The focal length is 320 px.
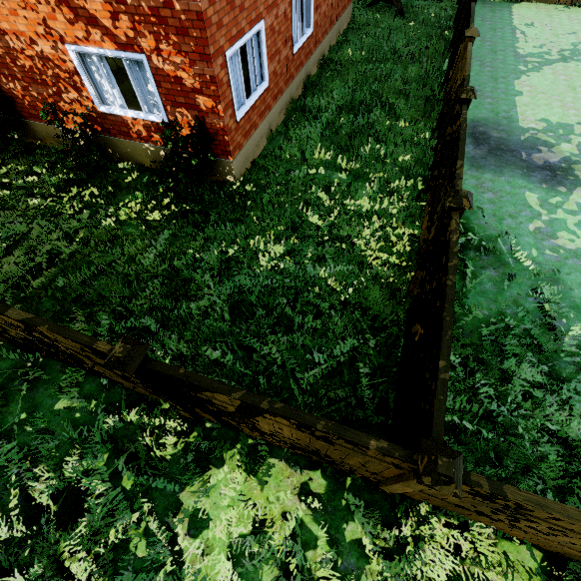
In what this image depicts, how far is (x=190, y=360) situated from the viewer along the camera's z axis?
5.70 metres

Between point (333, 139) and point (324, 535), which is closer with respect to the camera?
point (324, 535)

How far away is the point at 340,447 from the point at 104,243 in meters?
6.77

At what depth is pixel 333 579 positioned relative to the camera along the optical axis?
3.99 m

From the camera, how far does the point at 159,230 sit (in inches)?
296

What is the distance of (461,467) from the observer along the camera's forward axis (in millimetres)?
2581

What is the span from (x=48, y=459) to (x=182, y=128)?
6556 millimetres

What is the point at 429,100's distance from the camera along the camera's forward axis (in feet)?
33.6

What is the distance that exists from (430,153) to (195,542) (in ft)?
32.1

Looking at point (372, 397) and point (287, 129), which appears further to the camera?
point (287, 129)

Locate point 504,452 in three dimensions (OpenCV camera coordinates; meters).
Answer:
(3.20, 2.41, 4.79)

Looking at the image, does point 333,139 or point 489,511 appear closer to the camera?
point 489,511

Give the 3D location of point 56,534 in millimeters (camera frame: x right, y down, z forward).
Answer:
(-3072, 3197, 4340)

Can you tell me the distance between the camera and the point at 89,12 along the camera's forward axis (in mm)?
6002

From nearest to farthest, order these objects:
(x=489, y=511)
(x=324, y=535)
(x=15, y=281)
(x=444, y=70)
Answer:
(x=489, y=511)
(x=324, y=535)
(x=15, y=281)
(x=444, y=70)

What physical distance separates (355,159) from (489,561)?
28.3 feet

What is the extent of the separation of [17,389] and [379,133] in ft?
33.2

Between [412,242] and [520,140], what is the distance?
5.74m

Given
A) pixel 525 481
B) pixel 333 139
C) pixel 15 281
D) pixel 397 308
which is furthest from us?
pixel 333 139

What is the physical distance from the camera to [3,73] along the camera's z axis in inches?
314

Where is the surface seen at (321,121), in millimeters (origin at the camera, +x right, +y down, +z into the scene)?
(974, -5217, 9646)

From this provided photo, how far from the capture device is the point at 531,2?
15.8 meters

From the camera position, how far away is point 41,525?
4396 millimetres
